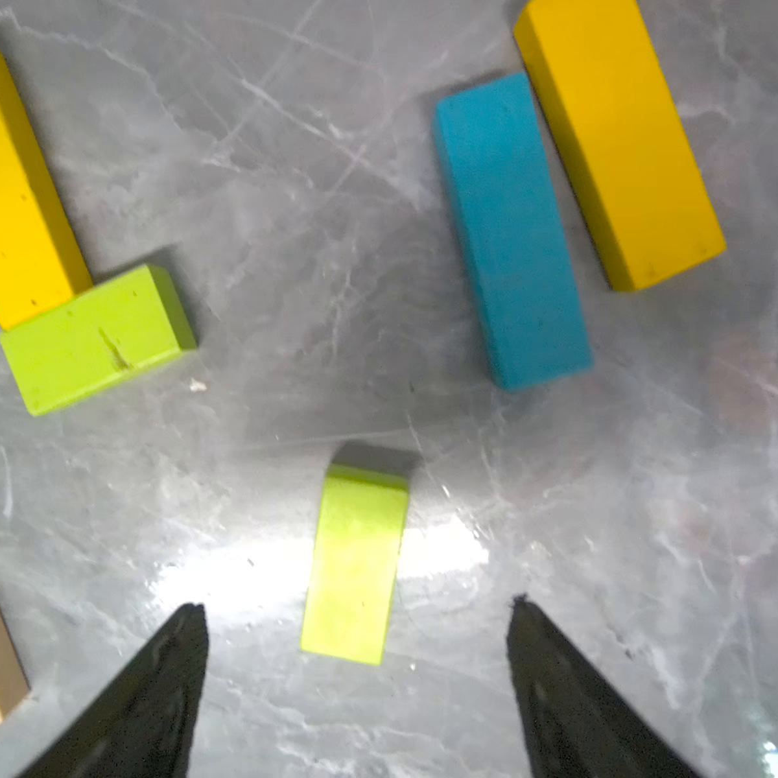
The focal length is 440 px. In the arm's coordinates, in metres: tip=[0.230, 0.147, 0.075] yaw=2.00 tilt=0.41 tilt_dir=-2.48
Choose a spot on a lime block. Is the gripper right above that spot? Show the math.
Lime block: pixel (353, 566)
Where the gripper would land: (355, 528)
Error right in the picture ≈ -0.001 m
Error up in the picture ≈ -0.012 m
Picture right, in the arm's axes = (cos(yaw), sin(yaw)) = (cos(2.00), sin(2.00)) = (-0.416, 0.909)
Picture up, in the arm's axes = (-sin(yaw), cos(yaw)) = (-0.909, -0.416)
Move = error right * picture right + error up * picture up = -0.001 * (-0.416, 0.909) + (-0.012) * (-0.909, -0.416) = (0.011, 0.004) m
Target = tip + move = (0.230, 0.147) + (0.011, 0.004) = (0.241, 0.151) m
Length of the move = sqrt(0.011^2 + 0.004^2) = 0.012 m
Lined up (within 0.02 m)? 0.012 < 0.02, so yes
